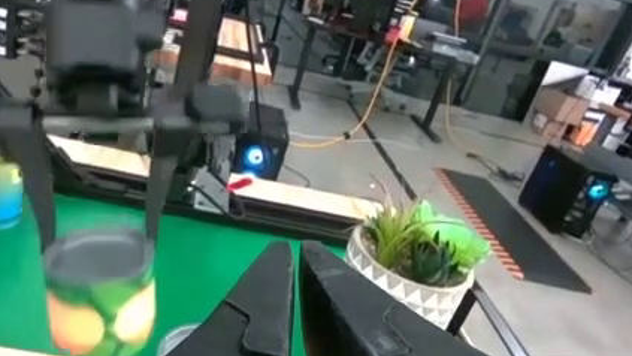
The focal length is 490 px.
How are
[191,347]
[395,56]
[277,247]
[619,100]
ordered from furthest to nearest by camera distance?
[395,56] > [619,100] > [277,247] > [191,347]

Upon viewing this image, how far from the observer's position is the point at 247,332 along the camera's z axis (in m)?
0.064

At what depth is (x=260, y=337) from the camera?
64 millimetres

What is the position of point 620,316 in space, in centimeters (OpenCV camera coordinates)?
(151.5, 69.5, 260.4)

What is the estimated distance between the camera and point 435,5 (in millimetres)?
4508

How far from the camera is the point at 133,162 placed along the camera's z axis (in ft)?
2.514

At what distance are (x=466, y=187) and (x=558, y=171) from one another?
58.7 centimetres

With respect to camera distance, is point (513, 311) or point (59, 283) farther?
point (513, 311)

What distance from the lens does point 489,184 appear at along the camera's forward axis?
3871mm

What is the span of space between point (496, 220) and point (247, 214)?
2.850 metres

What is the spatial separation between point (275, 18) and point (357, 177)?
1.895 metres

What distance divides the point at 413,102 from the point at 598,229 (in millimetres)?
2045

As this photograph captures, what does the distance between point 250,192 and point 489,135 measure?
4.769 meters

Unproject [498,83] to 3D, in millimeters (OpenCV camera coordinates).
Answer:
(1778, -938, 5046)

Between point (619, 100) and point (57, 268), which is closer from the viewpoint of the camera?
point (57, 268)

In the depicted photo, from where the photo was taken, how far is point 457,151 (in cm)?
442.7

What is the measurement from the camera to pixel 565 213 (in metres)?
3.362

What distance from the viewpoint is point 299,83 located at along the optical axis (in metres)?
4.476

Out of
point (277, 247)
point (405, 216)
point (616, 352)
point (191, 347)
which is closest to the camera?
point (191, 347)

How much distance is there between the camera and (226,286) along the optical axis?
573mm

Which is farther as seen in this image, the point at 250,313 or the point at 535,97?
the point at 535,97

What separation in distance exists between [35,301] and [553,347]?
87.72 inches

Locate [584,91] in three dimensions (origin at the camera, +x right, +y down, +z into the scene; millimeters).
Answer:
(2413, -778, 4699)
